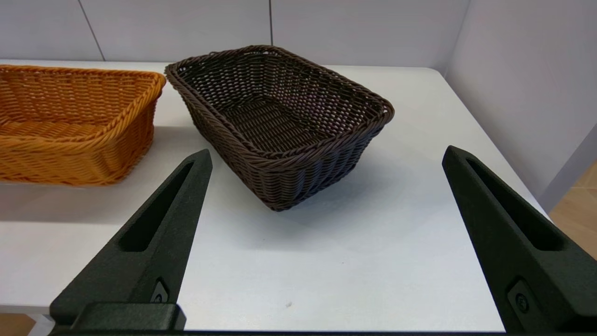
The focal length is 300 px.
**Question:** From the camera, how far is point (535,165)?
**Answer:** I'd estimate 42.0 centimetres.

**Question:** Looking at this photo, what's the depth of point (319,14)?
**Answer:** Around 61.2 centimetres.

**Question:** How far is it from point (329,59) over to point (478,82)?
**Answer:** ~30.4 centimetres

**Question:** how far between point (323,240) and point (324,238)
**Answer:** It comes to 0.2 centimetres.

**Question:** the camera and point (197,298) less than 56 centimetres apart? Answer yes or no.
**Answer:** Yes.

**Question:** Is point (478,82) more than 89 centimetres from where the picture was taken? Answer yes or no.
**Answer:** No.

